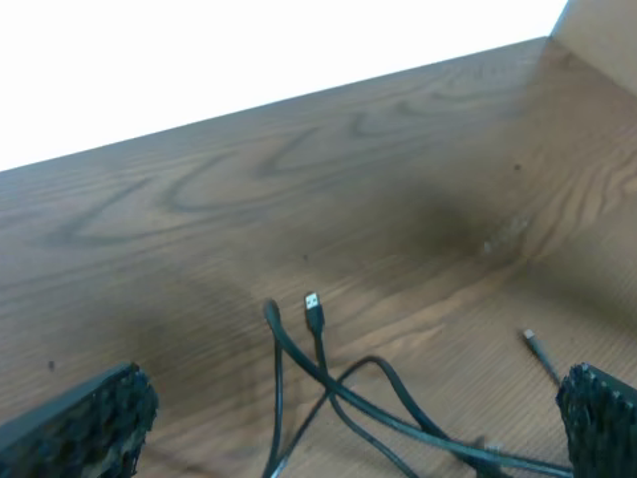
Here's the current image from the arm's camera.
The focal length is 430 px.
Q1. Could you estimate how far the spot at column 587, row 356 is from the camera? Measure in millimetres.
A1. 384 millimeters.

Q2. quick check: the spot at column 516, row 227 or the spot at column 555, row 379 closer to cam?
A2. The spot at column 555, row 379.

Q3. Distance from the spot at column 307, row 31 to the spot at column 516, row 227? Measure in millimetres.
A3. 335 millimeters.

